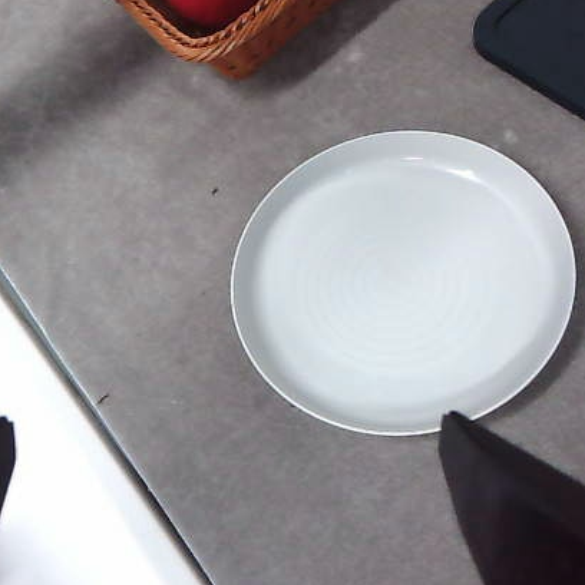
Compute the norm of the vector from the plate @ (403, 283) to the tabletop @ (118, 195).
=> 219 millimetres
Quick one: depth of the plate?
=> 373 millimetres
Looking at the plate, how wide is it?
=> 187 millimetres
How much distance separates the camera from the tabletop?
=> 476 millimetres
